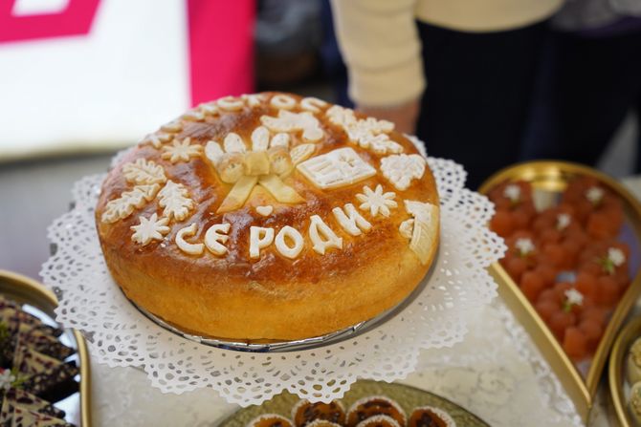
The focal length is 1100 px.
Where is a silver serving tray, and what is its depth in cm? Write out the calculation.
Location: (307, 341)
Edge pixels: (149, 318), (422, 289)
Apparent span = sqrt((422 - 149)**2 + (318 - 289)**2) = 275 px
True span ~ 21.8 cm
Distance = focal length * true span / apparent span = 1100 * 21.8 / 275 = 87.2 cm
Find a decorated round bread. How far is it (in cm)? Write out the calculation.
Location: (268, 219)
Edge pixels: (99, 227), (437, 210)
Apparent span = sqrt((437 - 99)**2 + (227 - 210)**2) = 338 px
True span ~ 27.6 cm
Distance = focal length * true span / apparent span = 1100 * 27.6 / 338 = 89.8 cm
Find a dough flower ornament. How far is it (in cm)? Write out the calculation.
Location: (256, 165)
Edge pixels: (215, 168), (313, 153)
Apparent span = sqrt((313 - 215)**2 + (168 - 153)**2) = 99 px
True span ~ 8.3 cm
Distance = focal length * true span / apparent span = 1100 * 8.3 / 99 = 92.2 cm
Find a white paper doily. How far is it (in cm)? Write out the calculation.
Location: (282, 368)
Edge pixels: (60, 322), (493, 295)
Apparent span = sqrt((493 - 60)**2 + (322 - 295)**2) = 434 px
True span ~ 35.0 cm
Distance = focal length * true span / apparent span = 1100 * 35.0 / 434 = 88.7 cm
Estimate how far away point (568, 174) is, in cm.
121.9
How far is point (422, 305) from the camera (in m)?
0.910
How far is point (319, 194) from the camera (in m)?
0.909
